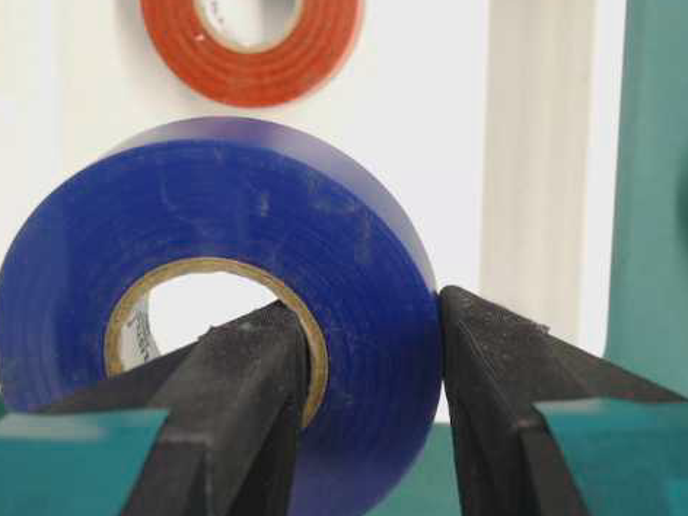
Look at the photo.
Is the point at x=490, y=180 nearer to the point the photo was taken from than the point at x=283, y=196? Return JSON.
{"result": false}

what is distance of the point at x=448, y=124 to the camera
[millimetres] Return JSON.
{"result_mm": 329}

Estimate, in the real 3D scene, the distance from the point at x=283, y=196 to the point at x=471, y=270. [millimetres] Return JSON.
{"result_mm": 208}

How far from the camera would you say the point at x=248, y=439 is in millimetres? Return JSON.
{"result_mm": 105}

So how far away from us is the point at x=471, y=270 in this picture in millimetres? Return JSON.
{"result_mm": 337}

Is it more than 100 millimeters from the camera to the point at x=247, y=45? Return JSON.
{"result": true}

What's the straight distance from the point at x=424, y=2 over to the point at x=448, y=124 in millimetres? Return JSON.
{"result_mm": 43}

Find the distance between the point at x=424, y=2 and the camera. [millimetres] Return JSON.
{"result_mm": 323}

